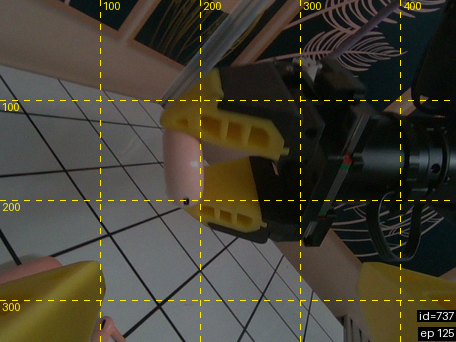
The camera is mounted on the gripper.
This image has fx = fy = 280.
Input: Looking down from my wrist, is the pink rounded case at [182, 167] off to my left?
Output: Yes.
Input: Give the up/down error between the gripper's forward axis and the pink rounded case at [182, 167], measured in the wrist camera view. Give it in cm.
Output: 1.3 up
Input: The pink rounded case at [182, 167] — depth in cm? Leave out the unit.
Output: 13.8
